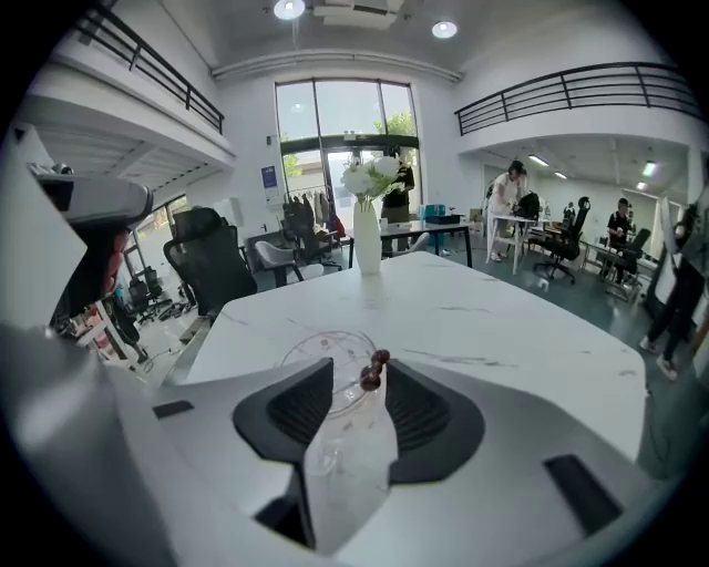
Q1. Which of the surface at (360, 145) or the surface at (464, 225) is the shorter distance from the camera?
A1. The surface at (464, 225).

Q2. Which of the surface at (474, 179) or the surface at (300, 179) is the shorter distance from the camera?
A2. The surface at (300, 179).

Q3. Which of the surface at (274, 266) or the surface at (415, 171) is the shorter distance from the camera?
A3. The surface at (274, 266).

Q4. What's the length of the vector from the surface at (474, 179) to the surface at (360, 145)?
A4. About 343 cm.

